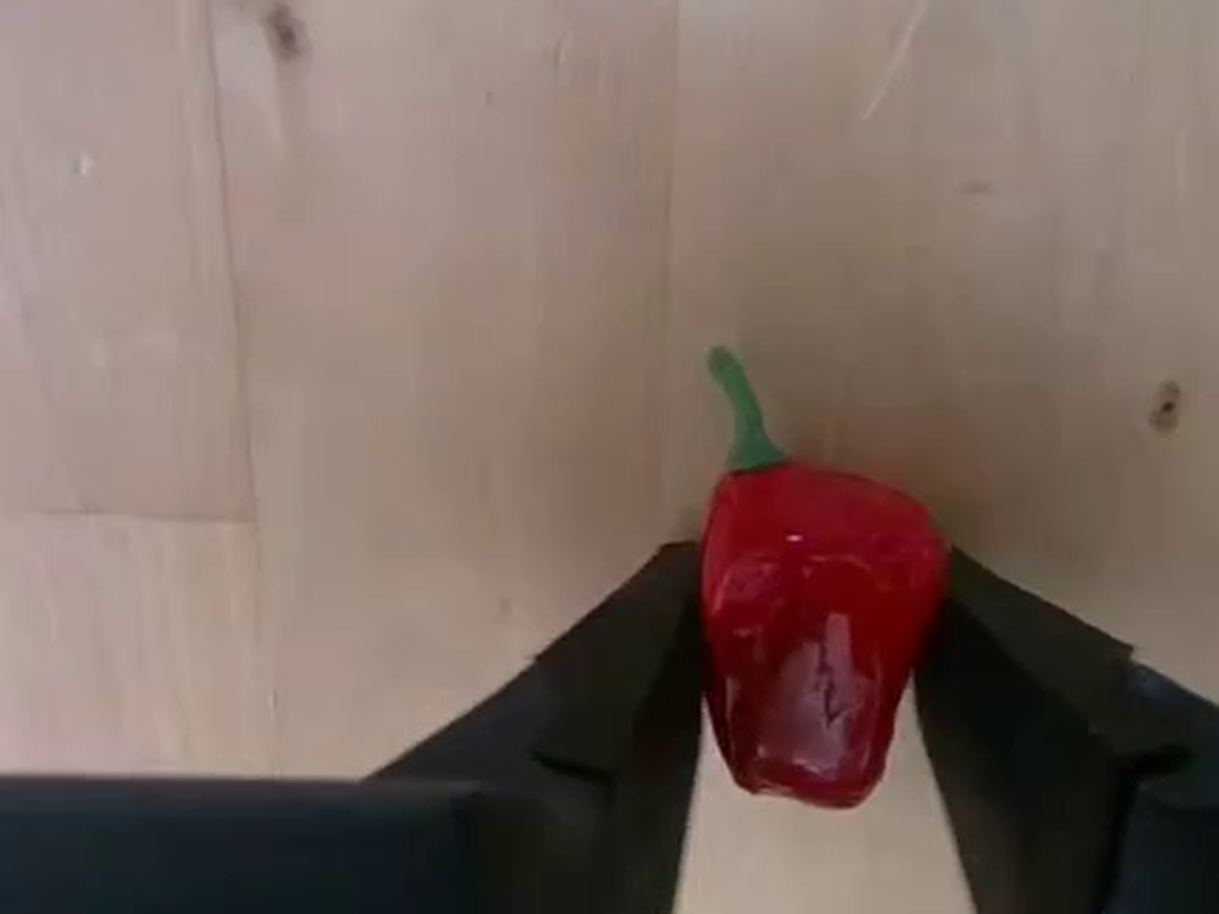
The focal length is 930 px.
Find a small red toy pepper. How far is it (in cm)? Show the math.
Pixel: (821, 542)
Endpoints: (701, 574), (943, 584)
Span in pixels = √((943 − 701)² + (584 − 574)²) = 242 px
Physical span ≈ 2.3 cm
Distance = focal length × physical span / span in pixels = 930 × 2.3 / 242 = 8.8 cm
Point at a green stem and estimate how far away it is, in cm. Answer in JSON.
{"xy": [759, 454], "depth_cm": 10.2}
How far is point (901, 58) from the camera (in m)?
0.091
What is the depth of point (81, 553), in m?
0.107
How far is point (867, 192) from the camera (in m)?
0.095
